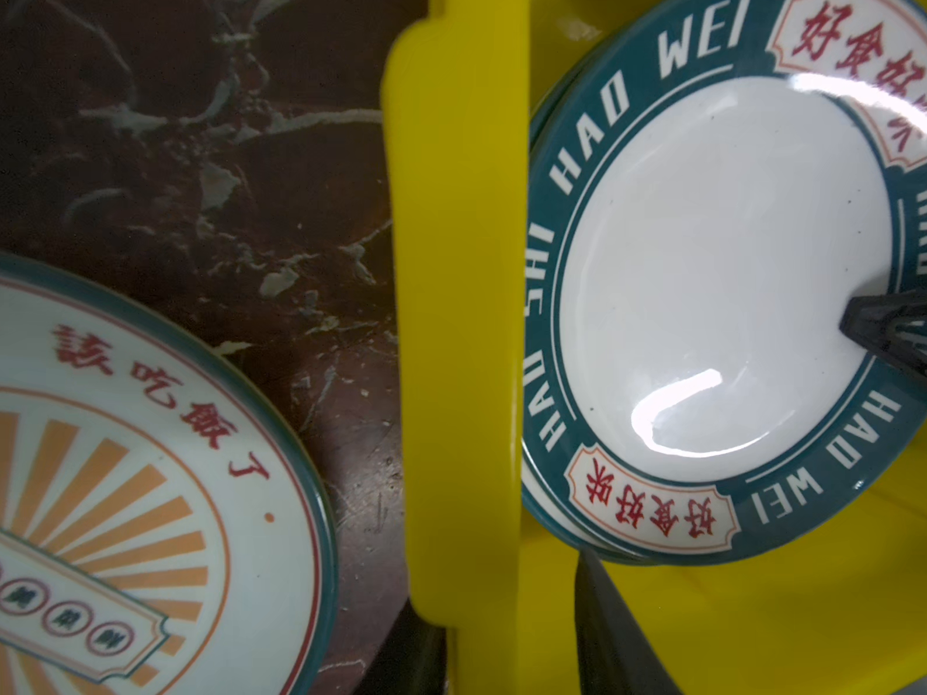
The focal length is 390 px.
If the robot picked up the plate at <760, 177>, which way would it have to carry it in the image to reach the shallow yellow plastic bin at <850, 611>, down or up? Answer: down
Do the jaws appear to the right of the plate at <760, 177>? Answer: no
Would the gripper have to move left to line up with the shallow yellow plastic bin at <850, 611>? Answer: no
